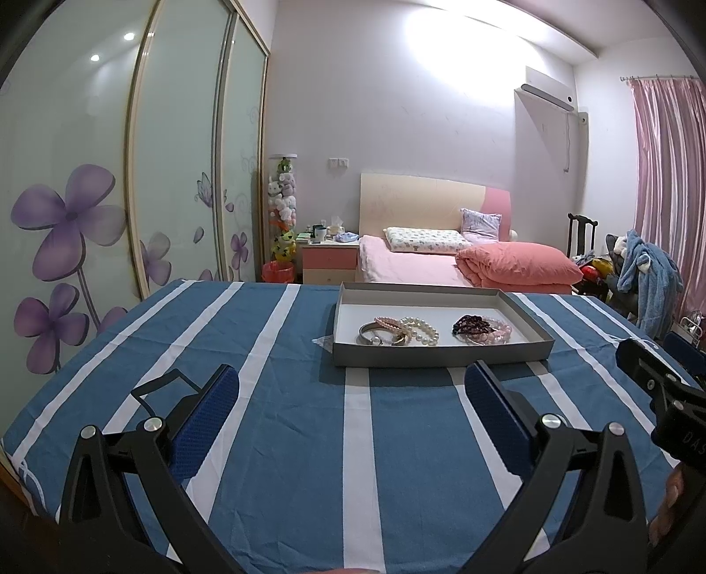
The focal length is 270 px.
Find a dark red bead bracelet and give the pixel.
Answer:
(470, 325)

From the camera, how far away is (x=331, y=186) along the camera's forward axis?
2.279 meters

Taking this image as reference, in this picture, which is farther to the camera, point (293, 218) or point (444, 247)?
point (293, 218)

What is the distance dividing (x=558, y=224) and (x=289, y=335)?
329.9cm

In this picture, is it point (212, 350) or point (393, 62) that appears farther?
point (393, 62)

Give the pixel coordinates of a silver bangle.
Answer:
(373, 332)

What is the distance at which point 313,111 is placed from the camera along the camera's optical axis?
202.8 cm

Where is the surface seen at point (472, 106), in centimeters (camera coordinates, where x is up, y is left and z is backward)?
(173.0, -115.0, -201.2)

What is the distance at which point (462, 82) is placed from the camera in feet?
6.301

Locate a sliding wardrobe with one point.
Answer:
[110,199]

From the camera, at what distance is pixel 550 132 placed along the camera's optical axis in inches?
81.19

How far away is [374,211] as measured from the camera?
2293mm

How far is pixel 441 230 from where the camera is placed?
2.338m

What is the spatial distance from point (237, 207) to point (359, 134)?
4.026 feet

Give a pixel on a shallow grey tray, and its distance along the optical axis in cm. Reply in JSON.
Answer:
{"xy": [441, 353], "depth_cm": 31.8}

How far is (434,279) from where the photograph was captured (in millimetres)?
1515

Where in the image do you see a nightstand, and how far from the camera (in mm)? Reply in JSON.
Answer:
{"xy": [329, 263], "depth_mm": 2159}

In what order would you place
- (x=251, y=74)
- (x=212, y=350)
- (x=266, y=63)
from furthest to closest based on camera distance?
(x=266, y=63)
(x=251, y=74)
(x=212, y=350)

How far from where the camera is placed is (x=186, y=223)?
3.787ft

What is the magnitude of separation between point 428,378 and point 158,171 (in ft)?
3.976

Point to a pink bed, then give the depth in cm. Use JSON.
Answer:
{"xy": [463, 265], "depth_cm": 166.5}

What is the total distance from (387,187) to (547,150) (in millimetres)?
1952

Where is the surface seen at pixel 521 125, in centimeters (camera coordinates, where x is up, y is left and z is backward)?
(168.0, -175.9, -205.5)
